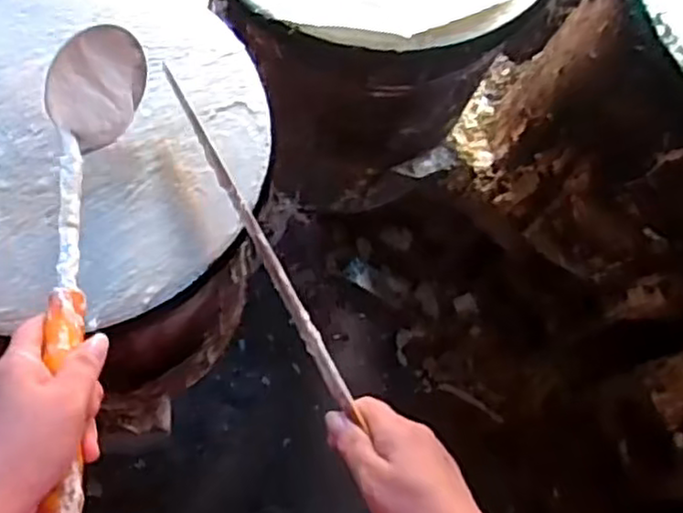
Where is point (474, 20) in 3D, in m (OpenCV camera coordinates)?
(0.120, -0.224, 0.692)

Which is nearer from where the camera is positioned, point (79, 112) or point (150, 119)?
point (79, 112)

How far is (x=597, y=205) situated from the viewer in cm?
92.0

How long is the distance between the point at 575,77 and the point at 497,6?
209 millimetres

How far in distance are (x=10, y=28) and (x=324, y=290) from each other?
3.026ft

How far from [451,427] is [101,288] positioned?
39.95 inches

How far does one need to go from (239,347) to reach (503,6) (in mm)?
877

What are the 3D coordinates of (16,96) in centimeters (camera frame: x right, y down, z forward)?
(-28.6, -14.1, 57.9)

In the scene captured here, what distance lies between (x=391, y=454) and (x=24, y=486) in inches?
9.10

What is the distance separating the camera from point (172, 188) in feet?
1.917

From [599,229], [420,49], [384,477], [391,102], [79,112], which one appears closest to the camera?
[384,477]

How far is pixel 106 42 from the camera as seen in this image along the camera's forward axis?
53.7 centimetres

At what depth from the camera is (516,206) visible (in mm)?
1044

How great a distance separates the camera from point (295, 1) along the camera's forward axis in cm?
67.9

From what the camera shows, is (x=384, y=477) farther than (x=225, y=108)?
No

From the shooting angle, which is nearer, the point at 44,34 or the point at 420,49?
the point at 44,34

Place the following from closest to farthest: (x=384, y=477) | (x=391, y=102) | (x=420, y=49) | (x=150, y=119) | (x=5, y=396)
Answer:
(x=5, y=396), (x=384, y=477), (x=150, y=119), (x=420, y=49), (x=391, y=102)

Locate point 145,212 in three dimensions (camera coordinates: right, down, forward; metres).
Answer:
(-0.164, -0.037, 0.571)

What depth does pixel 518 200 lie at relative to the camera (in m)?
1.020

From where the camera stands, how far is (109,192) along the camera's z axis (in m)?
0.568

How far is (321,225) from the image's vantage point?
56.22 inches

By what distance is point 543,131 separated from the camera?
94.1cm

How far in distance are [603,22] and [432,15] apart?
247mm
